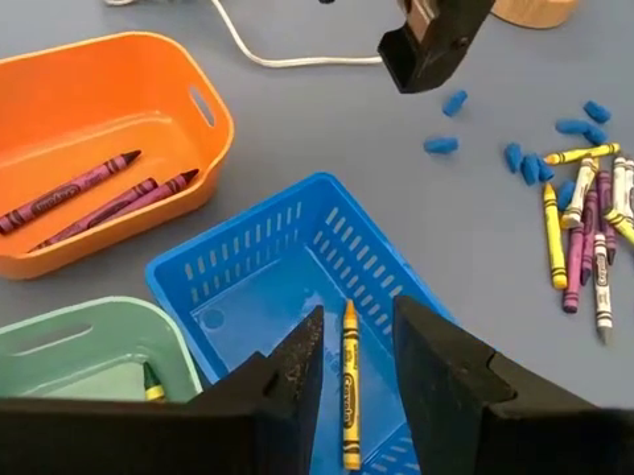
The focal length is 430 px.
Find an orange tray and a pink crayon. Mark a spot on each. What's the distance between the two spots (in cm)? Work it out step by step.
Orange tray: pixel (3, 126), depth: about 24.4 cm
Pink crayon: pixel (32, 210), depth: about 24.3 cm
Difference across the image: about 5.2 cm
Depth difference = 24.4 - 24.3 = 0.1 cm
Total distance = sqrt(difference across the image^2 + depth difference^2) = sqrt(5.2^2 + 0.1^2) = 5.2 cm
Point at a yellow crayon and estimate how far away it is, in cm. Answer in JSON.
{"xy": [616, 219], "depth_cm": 33.1}
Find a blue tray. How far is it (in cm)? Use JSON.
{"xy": [301, 255], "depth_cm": 27.5}
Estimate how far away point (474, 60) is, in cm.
40.2
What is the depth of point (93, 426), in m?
0.034
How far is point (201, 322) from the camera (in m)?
0.242
